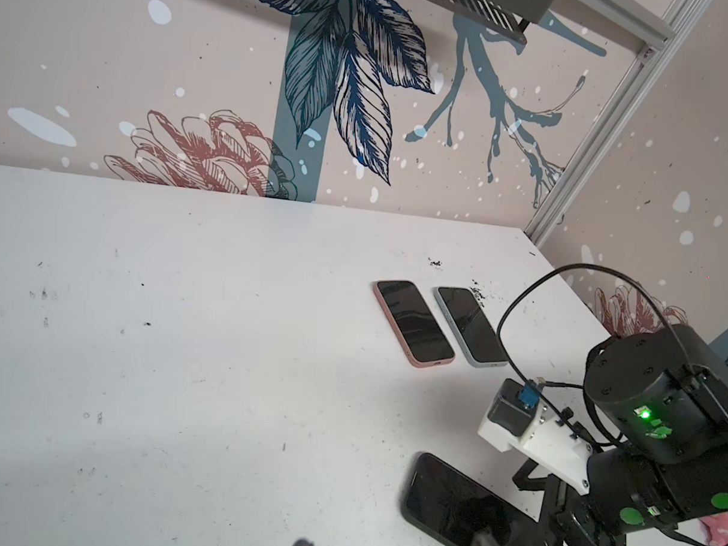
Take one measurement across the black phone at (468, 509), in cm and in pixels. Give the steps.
Real size ≈ 7.4 cm
Endpoints: (446, 544), (483, 486)
Size in the image = √((483 − 446)² + (544 − 486)²) = 69 px
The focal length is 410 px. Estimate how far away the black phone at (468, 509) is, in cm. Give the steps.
Distance from the camera = focal length × real size ÷ size in the image = 410 × 7.4 ÷ 69 = 44.0 cm
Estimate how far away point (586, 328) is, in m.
0.773
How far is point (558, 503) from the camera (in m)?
0.316
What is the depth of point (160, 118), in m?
0.546
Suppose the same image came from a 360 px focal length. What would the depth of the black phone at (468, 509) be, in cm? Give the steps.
Distance from the camera = focal length × real size ÷ size in the image = 360 × 7.4 ÷ 69 = 38.6 cm
